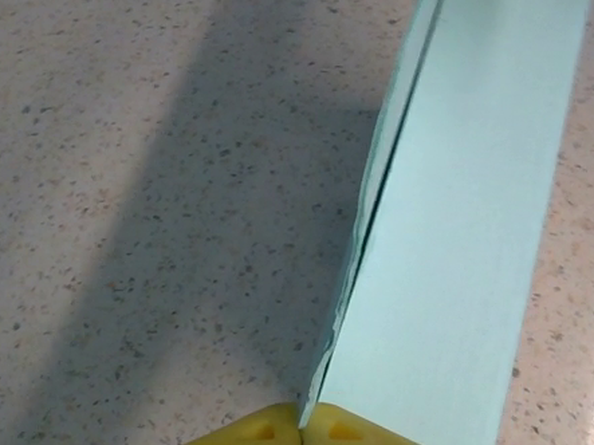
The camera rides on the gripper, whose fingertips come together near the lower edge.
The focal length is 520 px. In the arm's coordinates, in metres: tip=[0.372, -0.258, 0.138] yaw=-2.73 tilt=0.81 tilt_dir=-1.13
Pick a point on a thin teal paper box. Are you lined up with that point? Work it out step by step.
Thin teal paper box: at (417, 354)
Going straight down, the gripper lands at: (314, 431)
Gap right in the image ≈ 0.024 m
Gap up in the image ≈ 0.016 m
Image right, in the arm's axes = (cos(yaw), sin(yaw)) = (cos(-2.73), sin(-2.73)) = (-0.916, -0.400)
Image up, in the arm's axes = (-sin(yaw), cos(yaw)) = (0.400, -0.916)
Move = gap right × image right + gap up × image up = 0.024 × (-0.916, -0.400) + 0.016 × (0.400, -0.916) = (-0.016, -0.024) m
Goal = tip + move = (0.372, -0.258) + (-0.016, -0.024) = (0.356, -0.282) m
Length of the move = √((-0.016)² + (-0.024)²) = 0.029 m
Lined up (within 0.02 m)? 0.029 ≥ 0.02, so no
